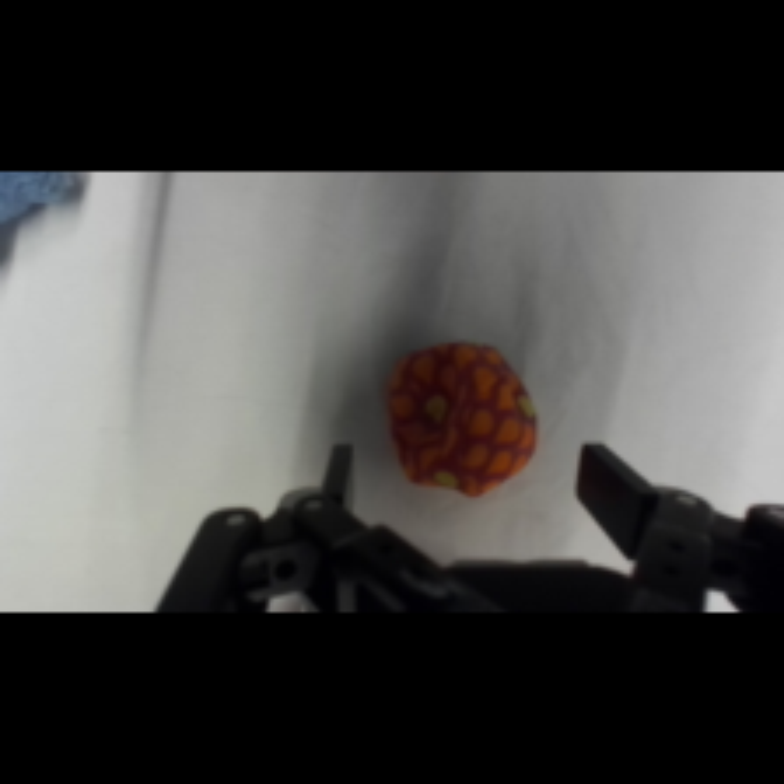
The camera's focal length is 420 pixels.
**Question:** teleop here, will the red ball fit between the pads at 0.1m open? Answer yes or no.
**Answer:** Yes.

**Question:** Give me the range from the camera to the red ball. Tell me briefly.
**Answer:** The red ball sits 0.164m from the camera.

